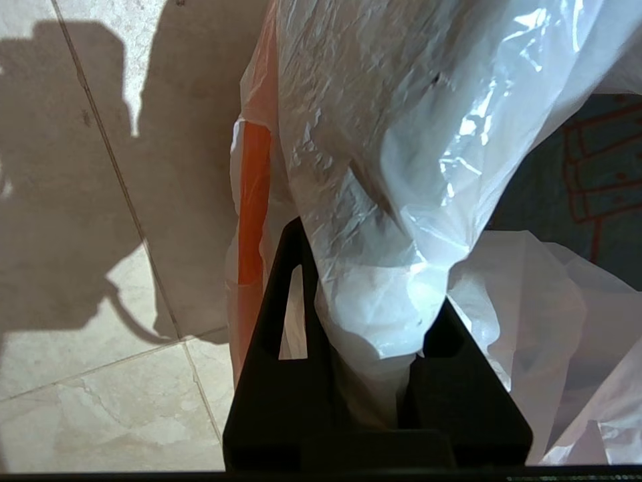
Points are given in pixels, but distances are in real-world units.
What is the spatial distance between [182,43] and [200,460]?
375 millimetres

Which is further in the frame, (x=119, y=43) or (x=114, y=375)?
(x=114, y=375)

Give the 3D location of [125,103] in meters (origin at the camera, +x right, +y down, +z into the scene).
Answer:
(-0.136, -0.095, 0.295)

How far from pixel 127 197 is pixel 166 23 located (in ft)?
0.407

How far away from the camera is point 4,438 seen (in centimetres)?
34.6

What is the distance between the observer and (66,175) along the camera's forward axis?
0.297m

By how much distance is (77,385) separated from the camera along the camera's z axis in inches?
13.87

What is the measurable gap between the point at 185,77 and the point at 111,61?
0.048 m

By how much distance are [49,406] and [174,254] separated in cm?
16.9

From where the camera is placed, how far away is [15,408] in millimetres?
341

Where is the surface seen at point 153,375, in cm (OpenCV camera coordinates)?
(-14.7, 11.8, 37.3)

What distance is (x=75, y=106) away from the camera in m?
0.285

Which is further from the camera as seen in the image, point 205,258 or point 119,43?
point 205,258

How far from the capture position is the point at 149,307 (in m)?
0.351

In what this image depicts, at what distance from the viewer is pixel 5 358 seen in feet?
1.065

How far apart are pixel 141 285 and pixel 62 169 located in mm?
104

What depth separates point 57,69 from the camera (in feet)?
0.902

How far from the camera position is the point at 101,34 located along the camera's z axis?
0.277 metres

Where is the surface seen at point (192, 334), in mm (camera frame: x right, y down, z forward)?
(-112, 81, 372)

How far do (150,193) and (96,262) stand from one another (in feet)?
0.223
